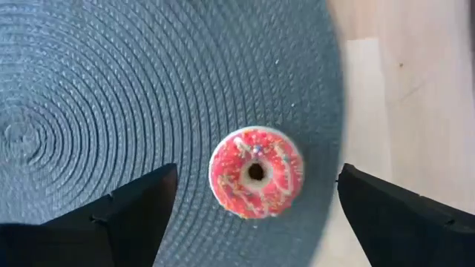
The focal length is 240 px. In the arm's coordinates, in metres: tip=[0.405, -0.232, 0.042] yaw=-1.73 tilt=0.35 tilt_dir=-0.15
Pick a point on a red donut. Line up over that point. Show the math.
Red donut: pixel (255, 172)
Spot straight below the gripper: (260, 174)
Gap right in the image ~ -0.002 m
Gap up in the image ~ 0.001 m
Image right, in the arm's axes = (cos(yaw), sin(yaw)) = (cos(-1.73), sin(-1.73)) = (-0.159, -0.987)
Image up, in the arm's axes = (-sin(yaw), cos(yaw)) = (0.987, -0.159)
Move = gap right * image right + gap up * image up = -0.002 * (-0.159, -0.987) + 0.001 * (0.987, -0.159) = (0.001, 0.002) m
Goal = tip + move = (0.405, -0.232) + (0.001, 0.002) = (0.406, -0.230) m
Distance to move = sqrt(0.001**2 + 0.002**2) = 0.002 m
Lined up to begin with (within 0.02 m)? 0.002 < 0.02, so yes
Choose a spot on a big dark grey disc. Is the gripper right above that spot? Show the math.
Big dark grey disc: pixel (111, 96)
Spot straight below the gripper: (260, 174)
Gap right in the image ~ -0.084 m
Gap up in the image ~ 0.041 m
Image right, in the arm's axes = (cos(yaw), sin(yaw)) = (cos(-1.73), sin(-1.73)) = (-0.159, -0.987)
Image up, in the arm's axes = (-sin(yaw), cos(yaw)) = (0.987, -0.159)
Move = gap right * image right + gap up * image up = -0.084 * (-0.159, -0.987) + 0.041 * (0.987, -0.159) = (0.054, 0.076) m
Goal = tip + move = (0.405, -0.232) + (0.054, 0.076) = (0.459, -0.156) m
Distance to move = sqrt(0.054**2 + 0.076**2) = 0.093 m
Lined up (within 0.02 m)? 0.093 >= 0.02, so no
